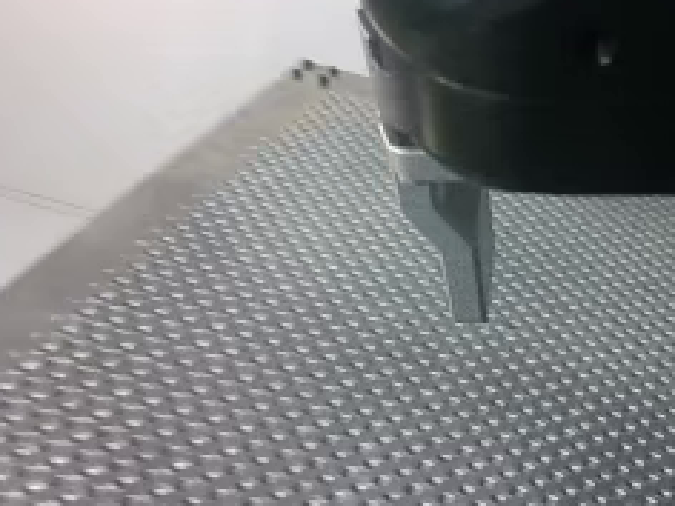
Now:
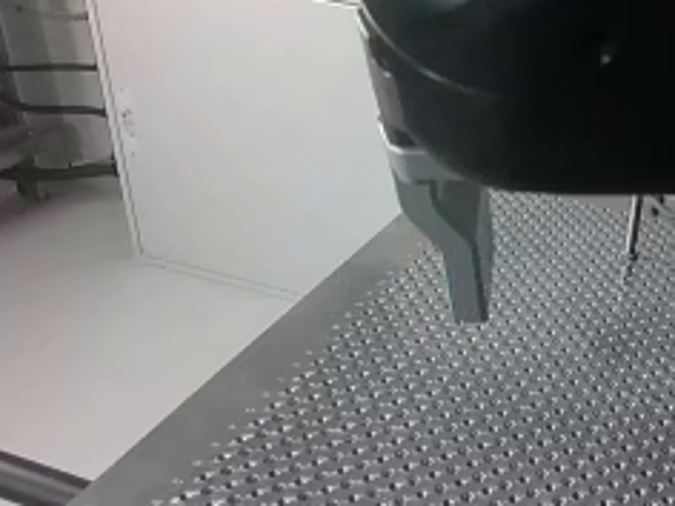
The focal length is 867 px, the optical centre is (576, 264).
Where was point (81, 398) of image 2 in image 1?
out of view
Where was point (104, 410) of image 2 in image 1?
out of view
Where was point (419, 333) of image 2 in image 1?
[243, 251]
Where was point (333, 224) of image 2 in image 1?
[156, 142]
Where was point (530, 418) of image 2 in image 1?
[369, 344]
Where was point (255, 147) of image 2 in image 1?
[63, 52]
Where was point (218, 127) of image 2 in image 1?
[19, 27]
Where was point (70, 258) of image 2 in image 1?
out of view
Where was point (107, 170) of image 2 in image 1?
out of view
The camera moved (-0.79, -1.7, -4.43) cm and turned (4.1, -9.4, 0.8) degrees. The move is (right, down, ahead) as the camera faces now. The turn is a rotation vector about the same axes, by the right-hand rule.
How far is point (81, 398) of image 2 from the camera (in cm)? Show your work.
In image 1: out of view, so can't triangulate
Depth by eye ≈ 174.5 cm
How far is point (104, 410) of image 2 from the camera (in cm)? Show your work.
In image 1: out of view, so can't triangulate
Depth by eye ≈ 172.3 cm
